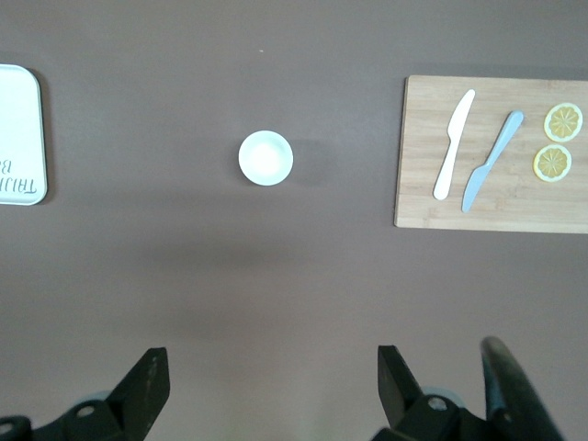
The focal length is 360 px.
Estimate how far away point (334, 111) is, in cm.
56.4
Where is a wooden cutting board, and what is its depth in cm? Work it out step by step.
Pixel: (515, 201)
Edges: (491, 230), (496, 78)
Size in the image = √((496 - 491)² + (230 - 78)²) = 152 px
True size ≈ 23.7 cm
Distance = focal length × true size / size in the image = 360 × 23.7 / 152 = 56.1 cm
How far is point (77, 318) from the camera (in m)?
0.635
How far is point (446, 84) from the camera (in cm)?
53.9
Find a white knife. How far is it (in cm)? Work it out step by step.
Pixel: (460, 115)
Edges: (437, 198), (466, 93)
Size in the image = √((466 - 437)² + (198 - 93)²) = 109 px
True size ≈ 16.6 cm
Distance = focal length × true size / size in the image = 360 × 16.6 / 109 = 54.8 cm
